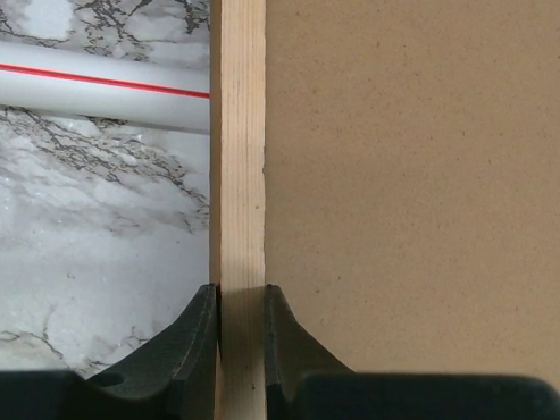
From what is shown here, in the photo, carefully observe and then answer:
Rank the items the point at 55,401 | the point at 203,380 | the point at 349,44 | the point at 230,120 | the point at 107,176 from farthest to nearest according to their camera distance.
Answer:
1. the point at 107,176
2. the point at 349,44
3. the point at 230,120
4. the point at 203,380
5. the point at 55,401

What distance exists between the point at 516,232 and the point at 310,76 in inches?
4.33

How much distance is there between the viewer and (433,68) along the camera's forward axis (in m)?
0.187

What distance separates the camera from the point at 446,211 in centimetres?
18.6

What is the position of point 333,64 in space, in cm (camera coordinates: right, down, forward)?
(2.1, -5.7, 17.8)

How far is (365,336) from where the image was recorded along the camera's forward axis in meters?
0.178

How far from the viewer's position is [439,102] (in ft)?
0.615

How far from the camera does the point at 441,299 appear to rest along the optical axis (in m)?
0.185

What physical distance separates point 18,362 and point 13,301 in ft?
0.100

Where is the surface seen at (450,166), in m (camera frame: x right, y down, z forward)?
(0.070, -0.018, 0.187)

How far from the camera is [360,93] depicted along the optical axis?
18.1 centimetres

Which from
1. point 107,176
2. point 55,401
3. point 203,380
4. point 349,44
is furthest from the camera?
point 107,176

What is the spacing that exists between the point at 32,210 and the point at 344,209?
0.466ft

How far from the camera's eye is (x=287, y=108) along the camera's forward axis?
0.573 feet

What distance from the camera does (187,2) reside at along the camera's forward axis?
21.2cm

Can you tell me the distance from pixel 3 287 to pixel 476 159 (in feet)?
0.718

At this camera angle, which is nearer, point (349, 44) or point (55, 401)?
point (55, 401)

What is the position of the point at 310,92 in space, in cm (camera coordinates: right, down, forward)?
(1.2, -4.5, 17.6)

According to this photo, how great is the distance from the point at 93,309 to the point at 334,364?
165mm

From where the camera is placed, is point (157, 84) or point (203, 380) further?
point (157, 84)

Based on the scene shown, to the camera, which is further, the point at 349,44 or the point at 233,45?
the point at 349,44

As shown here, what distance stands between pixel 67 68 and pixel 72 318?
11.4 centimetres

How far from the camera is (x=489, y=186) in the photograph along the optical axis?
0.627 feet
